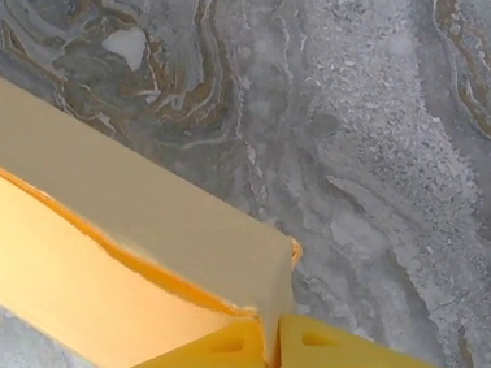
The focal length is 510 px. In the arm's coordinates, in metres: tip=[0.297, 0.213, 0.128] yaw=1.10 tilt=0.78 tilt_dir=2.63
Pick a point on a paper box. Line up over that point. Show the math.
Paper box: pixel (47, 189)
Going straight down, the gripper lands at: (260, 335)
Offset right in the picture ≈ -0.043 m
Offset up in the picture ≈ 0.027 m
Picture right, in the arm's axes = (cos(yaw), sin(yaw)) = (cos(1.10), sin(1.10)) = (0.454, 0.891)
Picture up, in the arm's axes = (-sin(yaw), cos(yaw)) = (-0.891, 0.454)
Move = offset right × picture right + offset up × picture up = -0.043 × (0.454, 0.891) + 0.027 × (-0.891, 0.454) = (-0.044, -0.026) m
New position = tip + move = (0.297, 0.213) + (-0.044, -0.026) = (0.253, 0.187) m
Distance to move = √((-0.044)² + (-0.026)²) = 0.051 m
Already lined up (within 0.02 m)? 0.051 ≥ 0.02, so no
